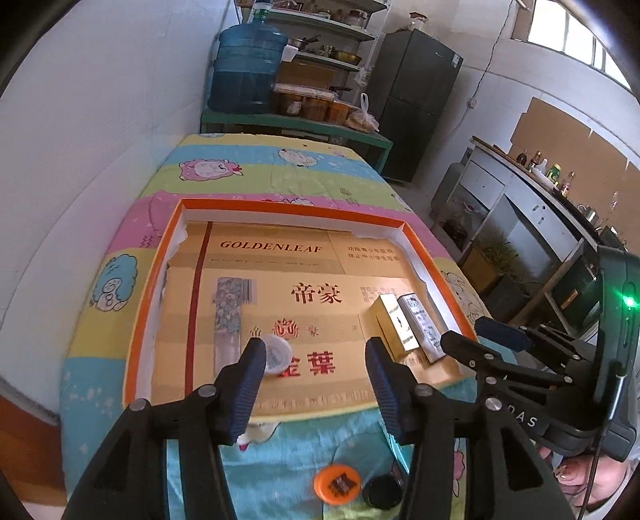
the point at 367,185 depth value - 48 centimetres
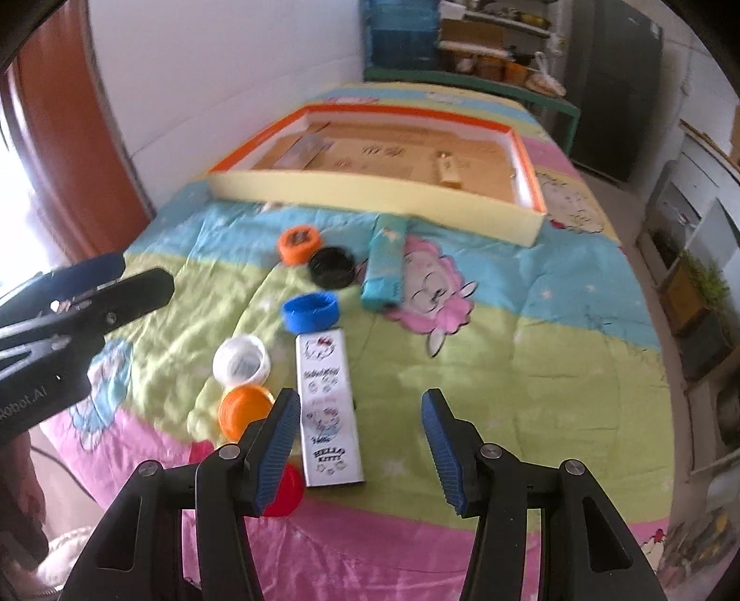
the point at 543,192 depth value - 26 centimetres
